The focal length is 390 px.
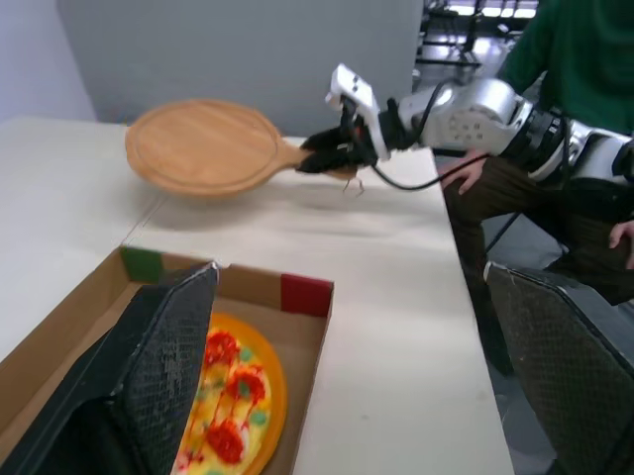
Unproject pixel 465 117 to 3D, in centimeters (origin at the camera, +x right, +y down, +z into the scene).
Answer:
(14.2, -11.8, 37.6)

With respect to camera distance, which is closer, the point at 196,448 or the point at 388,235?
the point at 196,448

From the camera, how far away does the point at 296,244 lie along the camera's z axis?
458 millimetres

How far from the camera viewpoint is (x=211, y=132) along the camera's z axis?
522 millimetres

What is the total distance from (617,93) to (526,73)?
222 millimetres

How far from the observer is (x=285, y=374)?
324 millimetres

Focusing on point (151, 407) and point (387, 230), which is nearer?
point (151, 407)

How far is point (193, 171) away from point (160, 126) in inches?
3.89

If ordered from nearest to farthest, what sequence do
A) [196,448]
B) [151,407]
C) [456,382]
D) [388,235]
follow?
[151,407] < [196,448] < [456,382] < [388,235]

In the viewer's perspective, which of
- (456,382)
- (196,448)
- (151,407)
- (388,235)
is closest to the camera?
(151,407)

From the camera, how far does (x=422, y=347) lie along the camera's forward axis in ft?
1.16

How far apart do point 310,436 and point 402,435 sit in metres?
0.07

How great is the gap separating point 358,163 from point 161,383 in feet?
1.38

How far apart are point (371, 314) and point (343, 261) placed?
0.08m

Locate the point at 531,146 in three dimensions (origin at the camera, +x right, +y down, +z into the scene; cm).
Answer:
(20.7, -9.0, 37.7)

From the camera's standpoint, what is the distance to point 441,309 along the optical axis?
1.279 feet

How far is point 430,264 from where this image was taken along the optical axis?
440 mm

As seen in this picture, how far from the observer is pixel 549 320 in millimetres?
76

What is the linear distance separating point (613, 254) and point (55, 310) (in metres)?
1.11

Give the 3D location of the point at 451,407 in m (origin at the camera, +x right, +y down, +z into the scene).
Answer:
(0.106, 0.133, 0.310)

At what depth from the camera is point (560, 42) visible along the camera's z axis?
3.063 ft

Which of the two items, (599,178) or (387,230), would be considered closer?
(599,178)

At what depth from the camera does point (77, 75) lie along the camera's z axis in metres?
0.83
